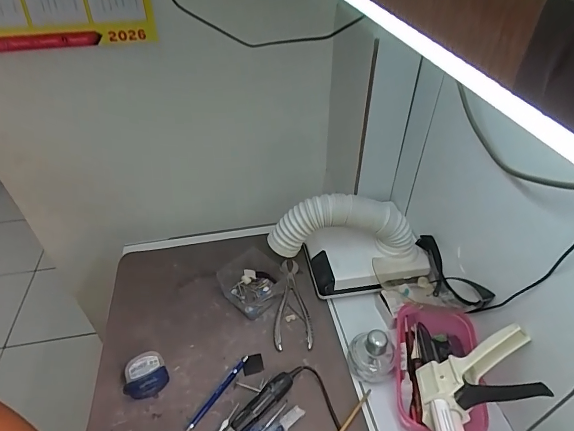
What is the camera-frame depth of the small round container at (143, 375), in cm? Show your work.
Edge pixels: (146, 351), (146, 398)
True size across the line of sight ≈ 7.2 cm
Size in the image = 398 - 351 = 47 px
Focal length ≈ 370 px
Depth = focal length × true size / size in the image = 370 × 7.2 / 47 = 56.7 cm
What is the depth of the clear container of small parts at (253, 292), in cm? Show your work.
Edge pixels: (227, 263), (270, 306)
True size across the line of sight ≈ 11.5 cm
Size in the image = √((270 - 227)² + (306 - 263)²) = 61 px
Depth = focal length × true size / size in the image = 370 × 11.5 / 61 = 69.8 cm
